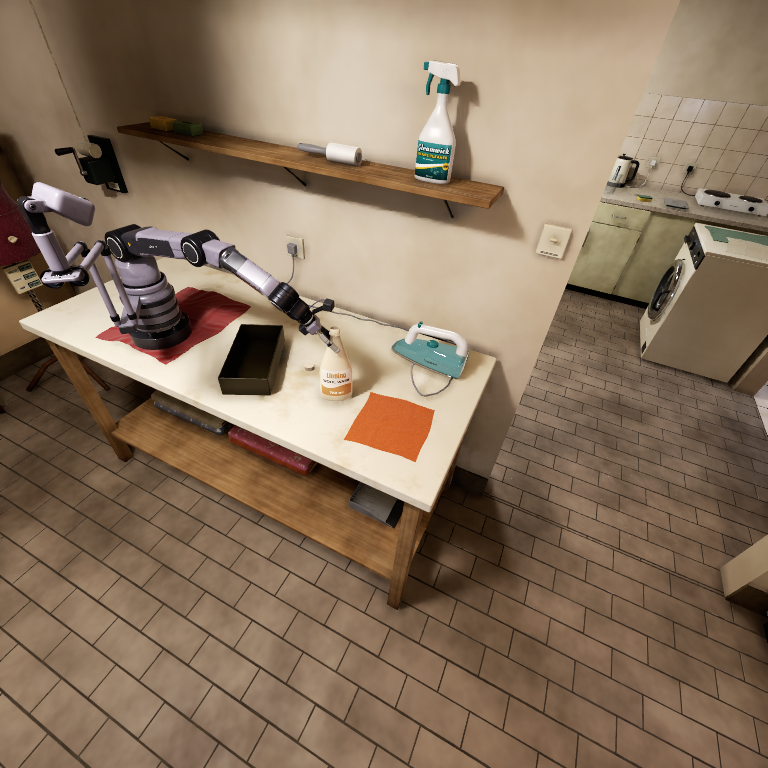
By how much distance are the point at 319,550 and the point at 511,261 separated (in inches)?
55.73

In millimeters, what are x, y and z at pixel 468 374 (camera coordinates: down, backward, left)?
(-34, -1401, -299)

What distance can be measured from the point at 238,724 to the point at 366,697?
0.427 metres

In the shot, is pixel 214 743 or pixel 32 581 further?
pixel 32 581

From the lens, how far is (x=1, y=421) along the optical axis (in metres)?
2.192

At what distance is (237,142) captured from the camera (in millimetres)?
1374

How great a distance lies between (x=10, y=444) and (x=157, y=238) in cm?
180.1

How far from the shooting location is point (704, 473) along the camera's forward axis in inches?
87.27

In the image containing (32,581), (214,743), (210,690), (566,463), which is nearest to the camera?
(214,743)

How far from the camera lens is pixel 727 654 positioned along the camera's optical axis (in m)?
1.548

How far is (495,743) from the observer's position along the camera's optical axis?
4.299 feet

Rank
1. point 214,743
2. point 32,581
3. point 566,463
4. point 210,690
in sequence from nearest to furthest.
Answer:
point 214,743
point 210,690
point 32,581
point 566,463

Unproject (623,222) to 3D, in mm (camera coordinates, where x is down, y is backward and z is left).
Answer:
(-1321, -3240, -1959)

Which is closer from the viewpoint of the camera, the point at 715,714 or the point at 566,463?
the point at 715,714

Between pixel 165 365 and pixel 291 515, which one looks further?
pixel 291 515

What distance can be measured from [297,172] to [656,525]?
2268mm

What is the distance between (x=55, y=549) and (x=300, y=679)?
1.193 m

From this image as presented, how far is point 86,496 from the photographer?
1885 millimetres

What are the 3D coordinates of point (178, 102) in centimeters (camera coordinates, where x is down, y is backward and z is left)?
(-104.4, -147.0, 76.2)

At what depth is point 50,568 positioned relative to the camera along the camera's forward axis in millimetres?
1635

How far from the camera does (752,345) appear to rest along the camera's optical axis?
2.624 metres

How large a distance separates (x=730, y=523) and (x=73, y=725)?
2.860 metres

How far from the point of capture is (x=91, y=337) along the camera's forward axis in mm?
1429
